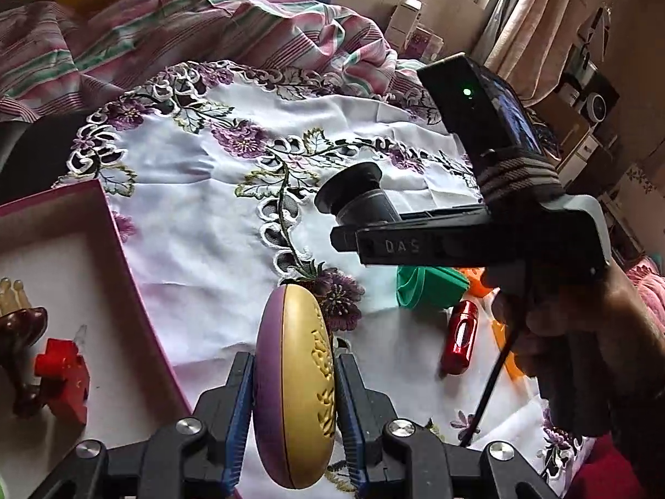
Width-wise, the yellow-purple oval case @ (294, 409) comes in at 1.0 in.
Between the yellow-purple oval case @ (294, 409) and the white embroidered cloth @ (211, 161), the distance is 10.8 in.
